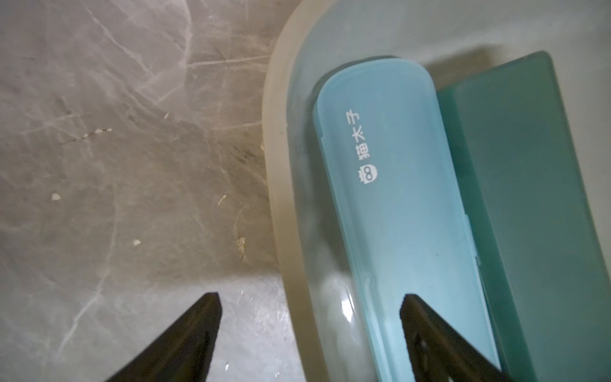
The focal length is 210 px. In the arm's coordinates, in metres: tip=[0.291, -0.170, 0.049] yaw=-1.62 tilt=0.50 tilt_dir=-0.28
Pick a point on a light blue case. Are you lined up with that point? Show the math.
Light blue case: at (406, 229)
Where the gripper would land: (306, 306)
Error right in the picture: about 0.059 m
Error up in the picture: about 0.027 m
Picture right, in the arm's axes = (cos(yaw), sin(yaw)) = (cos(-1.62), sin(-1.62)) = (-0.049, -0.999)
Picture up, in the arm's axes = (-sin(yaw), cos(yaw)) = (0.999, -0.049)
Move = error right * picture right + error up * picture up = 0.059 * (-0.049, -0.999) + 0.027 * (0.999, -0.049) = (0.024, -0.060) m
Goal = tip + move = (0.291, -0.170) + (0.024, -0.060) = (0.315, -0.230) m
Distance to move = sqrt(0.024^2 + (-0.060)^2) = 0.065 m
Lined up (within 0.02 m)? 0.065 >= 0.02, so no
